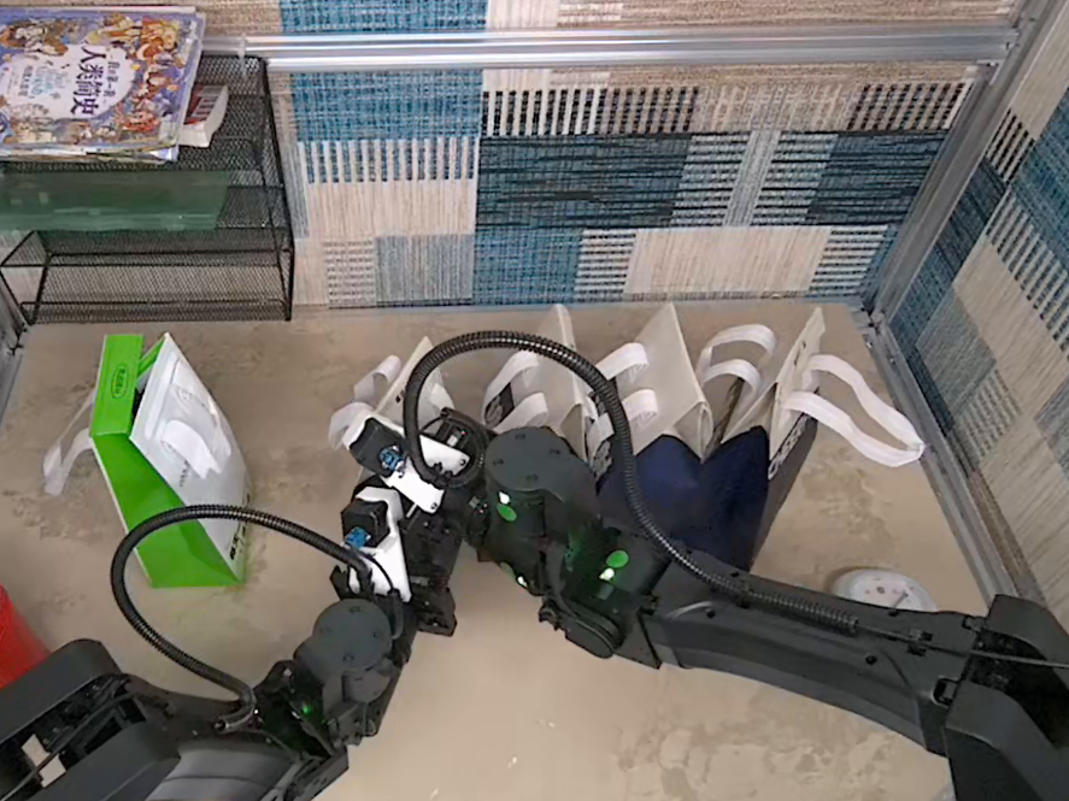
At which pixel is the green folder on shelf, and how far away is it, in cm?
(63, 200), 100.0 cm
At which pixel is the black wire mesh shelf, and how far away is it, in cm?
(207, 230), 96.3 cm
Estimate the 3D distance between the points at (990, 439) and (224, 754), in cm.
94.6
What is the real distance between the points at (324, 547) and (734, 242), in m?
0.792
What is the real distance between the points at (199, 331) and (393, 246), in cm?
28.1
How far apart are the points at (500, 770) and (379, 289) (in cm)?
65.0
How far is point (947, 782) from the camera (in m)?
0.466
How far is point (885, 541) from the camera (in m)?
1.010
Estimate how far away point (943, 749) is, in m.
0.450
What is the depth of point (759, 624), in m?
0.536
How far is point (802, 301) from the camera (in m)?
1.275
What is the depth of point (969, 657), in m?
0.468
